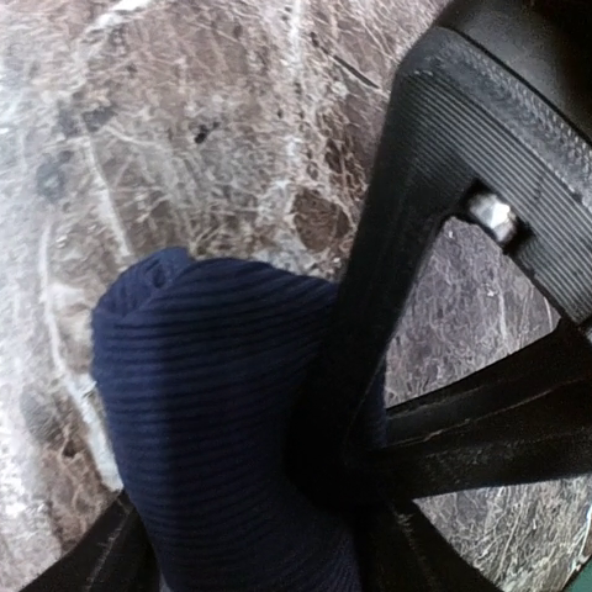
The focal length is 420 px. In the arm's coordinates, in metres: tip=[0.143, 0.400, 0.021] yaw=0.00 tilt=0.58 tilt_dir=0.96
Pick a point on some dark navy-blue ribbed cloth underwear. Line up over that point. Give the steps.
Dark navy-blue ribbed cloth underwear: pixel (206, 344)
Going straight down, the gripper lands at: (257, 510)
Gap right in the picture ≈ -0.015 m
Gap up in the picture ≈ 0.043 m
Picture right, in the arm's axes = (cos(yaw), sin(yaw)) = (cos(0.00), sin(0.00)) = (1.000, 0.000)
Picture up, in the arm's axes = (-sin(yaw), cos(yaw)) = (0.000, 1.000)
Move = gap right × picture right + gap up × picture up = -0.015 × (1.000, 0.000) + 0.043 × (0.000, 1.000) = (-0.015, 0.043) m
Goal = tip + move = (0.143, 0.400) + (-0.015, 0.043) = (0.128, 0.443) m
Distance to move = √((-0.015)² + 0.043²) = 0.046 m
Already lined up (within 0.02 m)? 0.046 ≥ 0.02, so no
